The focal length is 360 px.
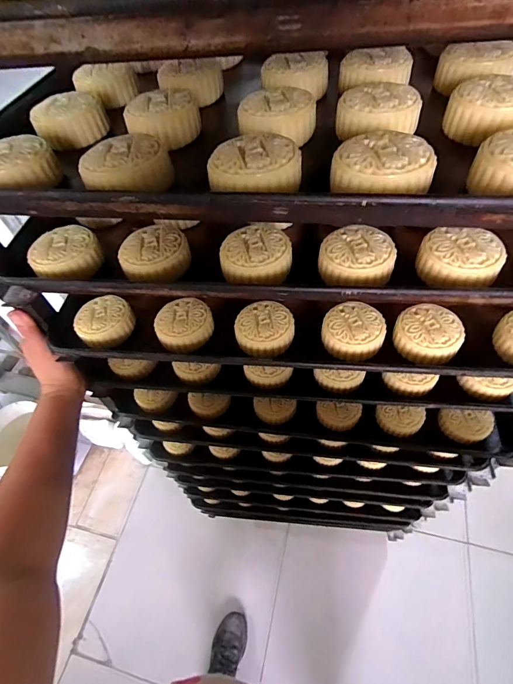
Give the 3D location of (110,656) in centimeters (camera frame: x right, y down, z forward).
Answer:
(-45.9, 98.6, 114.5)

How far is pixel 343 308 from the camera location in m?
0.41

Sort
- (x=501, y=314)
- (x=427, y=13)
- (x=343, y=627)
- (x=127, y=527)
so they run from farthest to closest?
(x=127, y=527) > (x=343, y=627) > (x=501, y=314) > (x=427, y=13)

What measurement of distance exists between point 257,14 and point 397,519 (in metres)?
1.00

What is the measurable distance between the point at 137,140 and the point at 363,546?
1.40m

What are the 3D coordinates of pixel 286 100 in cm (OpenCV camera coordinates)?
(2.5, -20.2, 30.6)

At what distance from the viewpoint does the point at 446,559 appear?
1.22m

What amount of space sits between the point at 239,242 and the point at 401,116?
16.3 centimetres

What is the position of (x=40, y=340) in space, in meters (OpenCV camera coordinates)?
(-0.255, -0.002, 0.430)

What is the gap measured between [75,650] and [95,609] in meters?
0.11

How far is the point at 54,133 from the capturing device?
33.8cm

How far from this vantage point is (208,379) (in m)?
0.49

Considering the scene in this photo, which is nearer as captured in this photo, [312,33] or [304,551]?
[312,33]

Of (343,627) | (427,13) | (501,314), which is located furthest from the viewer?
(343,627)

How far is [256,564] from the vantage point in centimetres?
126.4

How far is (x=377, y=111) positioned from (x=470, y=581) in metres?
1.44

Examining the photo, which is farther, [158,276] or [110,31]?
[158,276]

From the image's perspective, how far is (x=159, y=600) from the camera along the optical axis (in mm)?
1242

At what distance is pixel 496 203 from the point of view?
20.5 centimetres

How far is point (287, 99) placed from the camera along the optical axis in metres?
0.31

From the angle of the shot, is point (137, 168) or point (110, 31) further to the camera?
point (137, 168)

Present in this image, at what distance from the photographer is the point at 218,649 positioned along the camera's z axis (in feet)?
3.62

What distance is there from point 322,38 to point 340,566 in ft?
4.72
